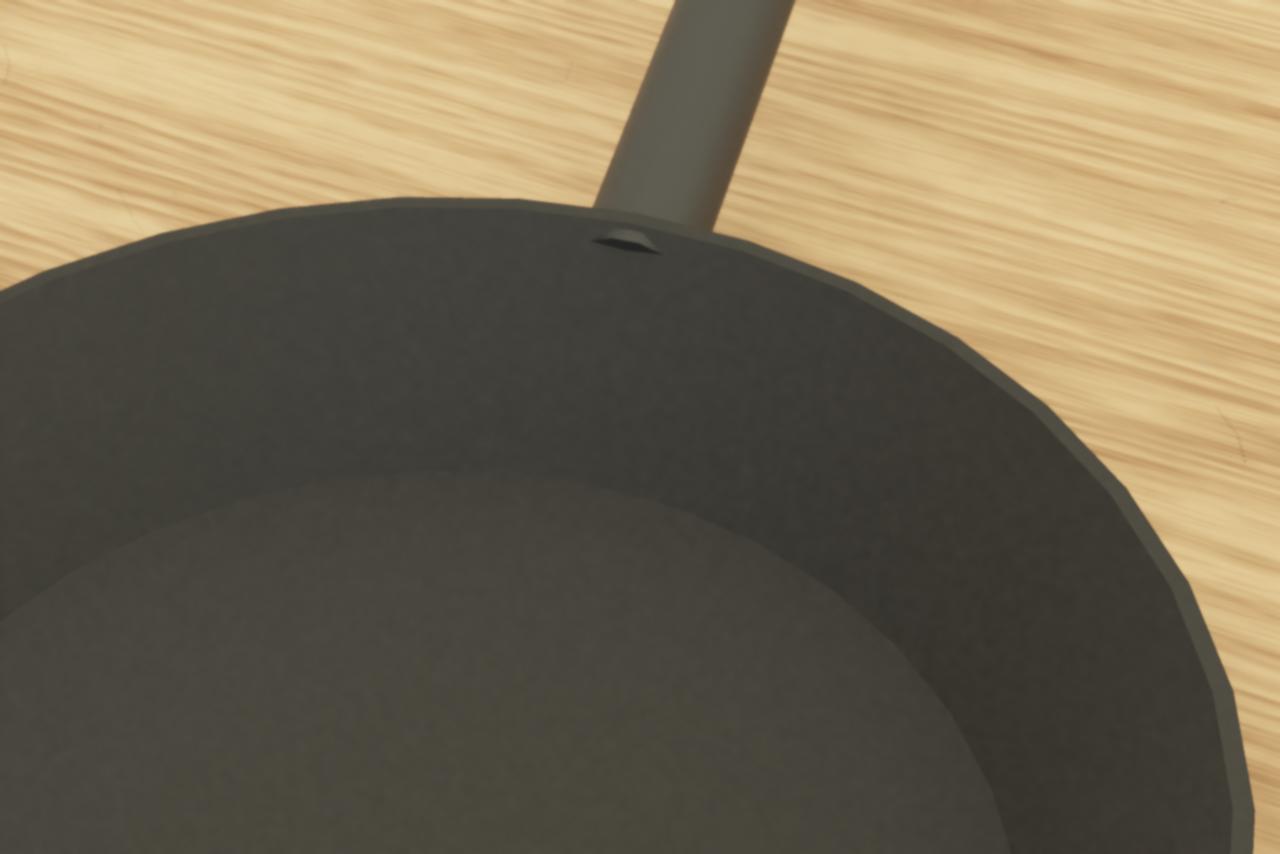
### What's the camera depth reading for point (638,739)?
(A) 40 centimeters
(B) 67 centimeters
A

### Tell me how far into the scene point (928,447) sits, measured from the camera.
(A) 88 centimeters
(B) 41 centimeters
B

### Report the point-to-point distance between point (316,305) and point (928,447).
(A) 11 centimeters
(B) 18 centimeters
A

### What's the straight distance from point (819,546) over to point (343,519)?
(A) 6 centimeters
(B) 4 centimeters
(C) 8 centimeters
C

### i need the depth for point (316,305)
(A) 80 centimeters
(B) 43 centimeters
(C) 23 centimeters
B

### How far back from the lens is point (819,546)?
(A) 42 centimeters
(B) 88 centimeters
A

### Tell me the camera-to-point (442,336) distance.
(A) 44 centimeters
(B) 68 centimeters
A

